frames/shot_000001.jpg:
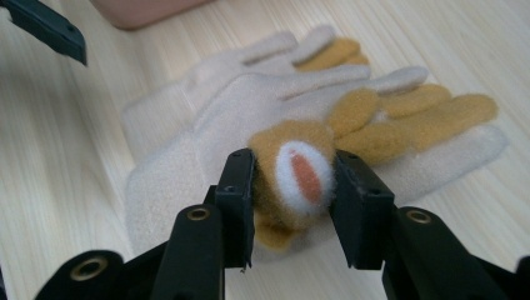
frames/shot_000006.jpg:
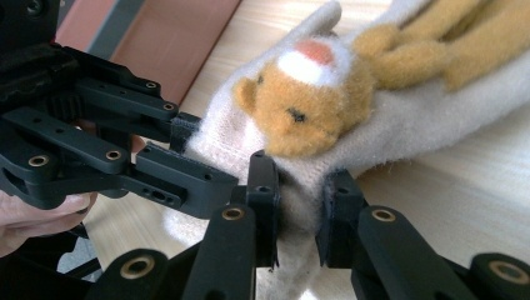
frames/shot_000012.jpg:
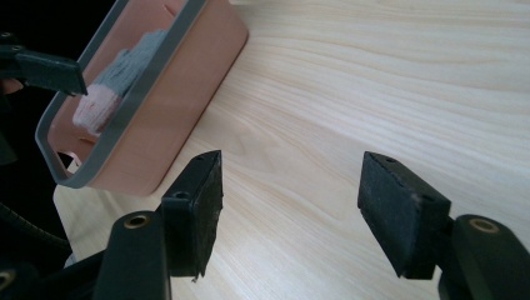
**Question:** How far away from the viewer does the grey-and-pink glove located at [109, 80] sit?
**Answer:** 32.0 centimeters

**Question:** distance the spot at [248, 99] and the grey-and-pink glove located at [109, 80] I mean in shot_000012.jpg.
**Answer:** 17.0 centimeters

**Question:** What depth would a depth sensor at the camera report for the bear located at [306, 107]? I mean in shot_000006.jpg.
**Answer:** 8.2 centimeters

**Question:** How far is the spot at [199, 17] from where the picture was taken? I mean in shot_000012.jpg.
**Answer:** 27.4 centimeters

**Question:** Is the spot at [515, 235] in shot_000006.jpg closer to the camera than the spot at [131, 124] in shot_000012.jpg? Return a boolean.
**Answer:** true

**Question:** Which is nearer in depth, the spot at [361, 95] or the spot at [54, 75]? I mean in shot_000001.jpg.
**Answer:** the spot at [361, 95]

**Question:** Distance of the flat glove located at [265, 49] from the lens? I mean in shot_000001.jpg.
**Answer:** 23.7 centimeters

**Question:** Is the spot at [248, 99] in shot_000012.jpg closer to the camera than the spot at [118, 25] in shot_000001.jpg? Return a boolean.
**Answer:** false

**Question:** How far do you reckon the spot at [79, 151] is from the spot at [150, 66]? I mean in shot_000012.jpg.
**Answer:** 20.5 centimeters

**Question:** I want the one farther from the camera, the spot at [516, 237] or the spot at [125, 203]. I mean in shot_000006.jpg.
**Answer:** the spot at [125, 203]

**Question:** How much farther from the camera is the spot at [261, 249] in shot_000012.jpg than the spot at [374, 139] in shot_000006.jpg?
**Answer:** 13.2 centimeters

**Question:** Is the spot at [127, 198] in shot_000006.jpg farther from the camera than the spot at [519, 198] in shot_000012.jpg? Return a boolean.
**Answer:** true

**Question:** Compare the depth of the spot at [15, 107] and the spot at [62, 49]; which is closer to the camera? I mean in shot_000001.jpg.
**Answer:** the spot at [62, 49]

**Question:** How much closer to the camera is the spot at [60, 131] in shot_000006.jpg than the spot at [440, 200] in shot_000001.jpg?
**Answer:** 10.3 centimeters

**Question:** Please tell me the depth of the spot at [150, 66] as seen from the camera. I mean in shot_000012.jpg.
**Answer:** 25.4 centimeters

